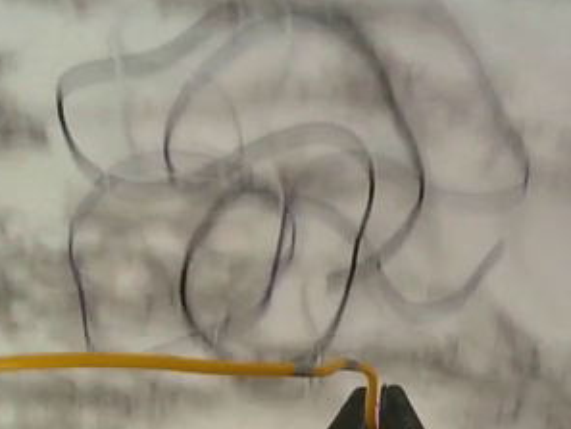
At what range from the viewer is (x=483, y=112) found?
423 millimetres

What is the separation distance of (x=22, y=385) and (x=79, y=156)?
125mm

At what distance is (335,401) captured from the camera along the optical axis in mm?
376

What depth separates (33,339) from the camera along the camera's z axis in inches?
15.78

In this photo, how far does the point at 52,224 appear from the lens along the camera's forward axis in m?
0.422

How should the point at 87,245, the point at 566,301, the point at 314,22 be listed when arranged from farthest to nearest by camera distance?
the point at 314,22 → the point at 87,245 → the point at 566,301

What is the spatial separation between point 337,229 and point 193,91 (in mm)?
114

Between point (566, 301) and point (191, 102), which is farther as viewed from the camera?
point (191, 102)

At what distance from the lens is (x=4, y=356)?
0.399 m

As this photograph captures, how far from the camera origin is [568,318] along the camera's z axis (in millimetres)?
379

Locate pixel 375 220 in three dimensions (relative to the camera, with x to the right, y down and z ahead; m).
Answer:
(0.049, 0.003, 0.407)

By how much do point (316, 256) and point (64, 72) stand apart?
0.177m

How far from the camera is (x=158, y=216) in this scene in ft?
1.371

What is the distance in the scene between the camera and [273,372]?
1.259 ft

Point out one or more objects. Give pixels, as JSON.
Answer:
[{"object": "thin yellow strand", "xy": [99, 364]}]

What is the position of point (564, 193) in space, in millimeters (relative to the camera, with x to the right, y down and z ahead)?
(153, -12, 403)

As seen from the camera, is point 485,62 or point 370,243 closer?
point 370,243

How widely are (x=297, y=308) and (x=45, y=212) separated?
144mm
